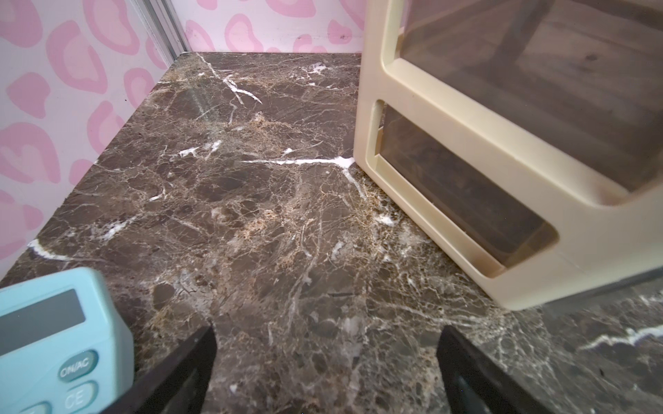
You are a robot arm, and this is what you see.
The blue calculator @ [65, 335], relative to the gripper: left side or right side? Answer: It's left for the blue calculator @ [65, 335].
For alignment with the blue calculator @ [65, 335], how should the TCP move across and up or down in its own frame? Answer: Move 14.1 centimeters to the left and 2.8 centimeters down.
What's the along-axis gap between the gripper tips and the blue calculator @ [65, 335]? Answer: 2.1 centimeters in the pointing direction.
